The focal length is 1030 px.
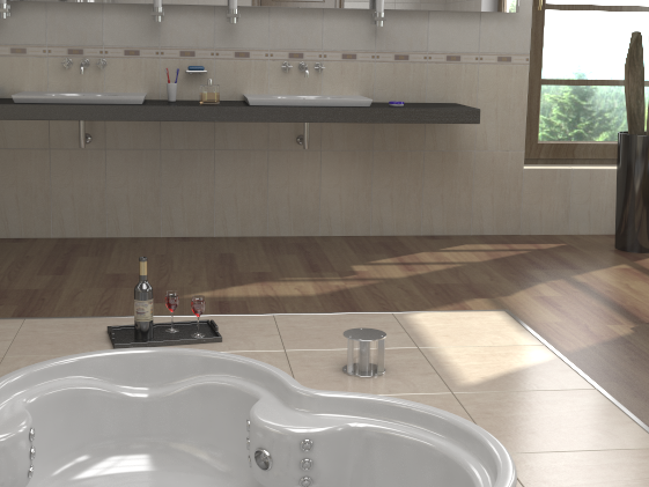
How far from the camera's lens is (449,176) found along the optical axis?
600cm

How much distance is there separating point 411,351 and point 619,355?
0.77m

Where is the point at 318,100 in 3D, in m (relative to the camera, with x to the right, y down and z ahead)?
(-0.03, -0.76, 5.41)

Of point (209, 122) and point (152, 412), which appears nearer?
point (152, 412)

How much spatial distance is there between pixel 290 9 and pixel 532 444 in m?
3.42

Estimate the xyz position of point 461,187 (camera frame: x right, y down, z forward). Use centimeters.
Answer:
(80, -33, 602)

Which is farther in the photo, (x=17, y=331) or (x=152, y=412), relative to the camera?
(x=17, y=331)

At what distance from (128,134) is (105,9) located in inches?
27.2

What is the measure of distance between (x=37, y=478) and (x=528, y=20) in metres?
3.85

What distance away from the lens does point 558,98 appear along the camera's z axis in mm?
6194

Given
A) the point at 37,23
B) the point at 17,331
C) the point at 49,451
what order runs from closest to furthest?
1. the point at 49,451
2. the point at 17,331
3. the point at 37,23

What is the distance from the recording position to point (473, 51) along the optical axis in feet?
19.3

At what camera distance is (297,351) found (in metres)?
3.77

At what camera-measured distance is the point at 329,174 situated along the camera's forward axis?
590 cm

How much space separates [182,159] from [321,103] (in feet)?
2.95

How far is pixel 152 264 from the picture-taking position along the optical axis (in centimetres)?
515

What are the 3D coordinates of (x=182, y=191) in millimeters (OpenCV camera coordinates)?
(-807, -296, 5808)

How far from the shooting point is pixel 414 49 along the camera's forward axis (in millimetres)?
5826

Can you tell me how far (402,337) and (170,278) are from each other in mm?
1373

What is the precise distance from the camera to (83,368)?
3606mm

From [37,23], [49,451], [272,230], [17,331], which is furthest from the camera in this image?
[272,230]

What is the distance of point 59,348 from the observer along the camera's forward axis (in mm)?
3744
